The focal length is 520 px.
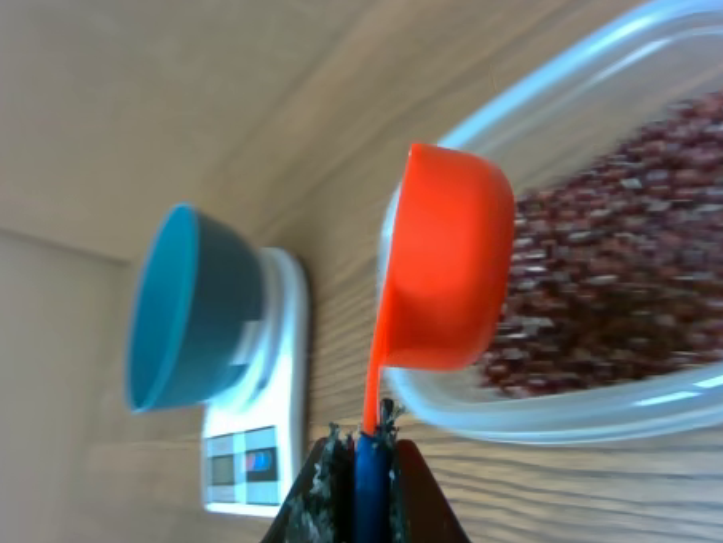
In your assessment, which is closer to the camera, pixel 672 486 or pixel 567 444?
pixel 672 486

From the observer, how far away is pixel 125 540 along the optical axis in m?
0.69

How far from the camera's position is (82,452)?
106.4 cm

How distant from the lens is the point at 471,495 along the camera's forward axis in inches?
9.82

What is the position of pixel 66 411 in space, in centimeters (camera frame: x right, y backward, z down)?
(-59.4, -106.1, 28.2)

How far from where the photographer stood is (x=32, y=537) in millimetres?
986

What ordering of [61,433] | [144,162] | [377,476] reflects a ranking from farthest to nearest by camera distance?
[61,433], [144,162], [377,476]

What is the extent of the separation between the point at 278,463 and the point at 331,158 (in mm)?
257

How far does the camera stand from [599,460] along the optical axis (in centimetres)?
20.2

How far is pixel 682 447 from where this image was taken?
17.9 centimetres

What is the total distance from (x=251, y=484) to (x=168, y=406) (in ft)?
0.29

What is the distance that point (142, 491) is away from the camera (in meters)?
0.67

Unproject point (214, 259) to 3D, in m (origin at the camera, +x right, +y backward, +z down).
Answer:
(-0.103, -0.370, -0.008)

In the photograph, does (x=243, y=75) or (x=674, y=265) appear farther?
(x=243, y=75)

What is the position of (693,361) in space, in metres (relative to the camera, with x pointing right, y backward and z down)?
(0.104, -0.157, 0.028)

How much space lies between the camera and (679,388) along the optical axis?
0.398 ft

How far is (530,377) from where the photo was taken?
201mm

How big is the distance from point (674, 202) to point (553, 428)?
0.09 meters

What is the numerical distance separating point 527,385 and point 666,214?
0.08 metres

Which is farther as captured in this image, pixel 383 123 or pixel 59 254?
pixel 59 254

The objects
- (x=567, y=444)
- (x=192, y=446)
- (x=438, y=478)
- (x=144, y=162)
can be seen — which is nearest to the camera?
(x=567, y=444)

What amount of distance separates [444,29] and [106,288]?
1008 millimetres

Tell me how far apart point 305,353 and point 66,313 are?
88.7 cm
